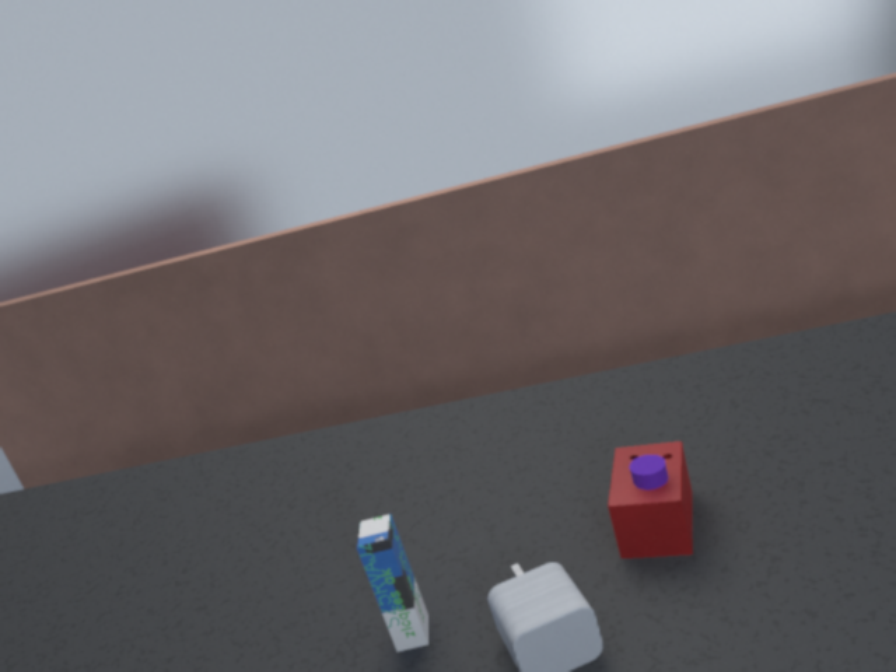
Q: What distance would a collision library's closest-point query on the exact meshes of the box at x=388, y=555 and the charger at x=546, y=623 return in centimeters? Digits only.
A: 4.2
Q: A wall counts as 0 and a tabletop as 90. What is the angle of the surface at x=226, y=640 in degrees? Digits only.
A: 90
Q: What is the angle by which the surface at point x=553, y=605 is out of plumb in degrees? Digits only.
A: 90
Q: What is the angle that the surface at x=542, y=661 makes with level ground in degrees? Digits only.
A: 90
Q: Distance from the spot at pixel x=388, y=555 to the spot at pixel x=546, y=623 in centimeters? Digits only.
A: 9.2
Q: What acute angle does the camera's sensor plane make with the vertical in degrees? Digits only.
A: 22
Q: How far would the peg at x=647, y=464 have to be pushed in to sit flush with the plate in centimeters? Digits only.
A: 1.0
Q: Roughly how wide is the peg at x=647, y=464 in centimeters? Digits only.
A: 2.1
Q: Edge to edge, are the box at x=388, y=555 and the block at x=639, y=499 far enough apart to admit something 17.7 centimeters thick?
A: no
